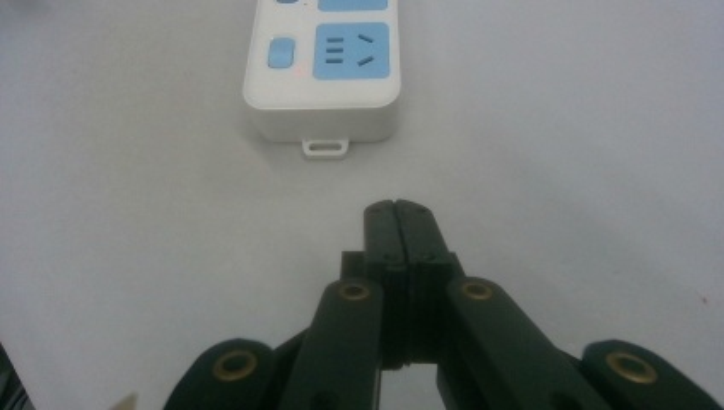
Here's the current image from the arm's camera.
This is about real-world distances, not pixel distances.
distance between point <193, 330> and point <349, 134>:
10.8 cm
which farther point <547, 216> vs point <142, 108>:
point <142, 108>
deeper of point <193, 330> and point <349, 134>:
point <349, 134>
